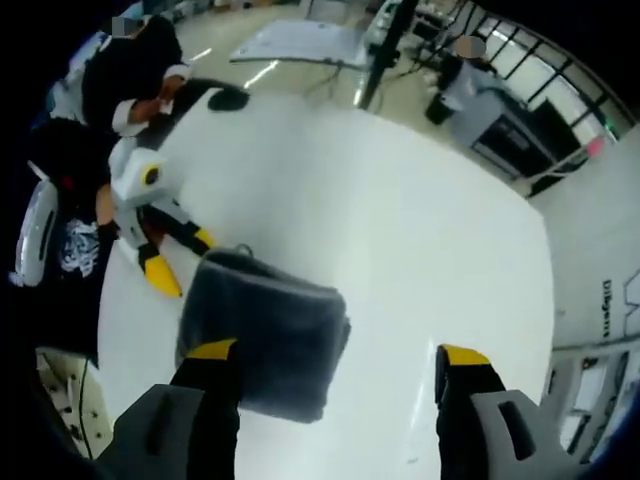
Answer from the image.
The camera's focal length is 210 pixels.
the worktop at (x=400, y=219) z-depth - 33.9 cm
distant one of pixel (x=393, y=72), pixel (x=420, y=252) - pixel (x=393, y=72)
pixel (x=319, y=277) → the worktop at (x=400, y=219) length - 16.6 cm
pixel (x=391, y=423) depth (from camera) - 23.9 cm
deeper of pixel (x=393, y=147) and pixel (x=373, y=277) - pixel (x=393, y=147)
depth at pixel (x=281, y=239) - 28.7 cm
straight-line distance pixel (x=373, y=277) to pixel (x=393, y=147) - 27.4 cm
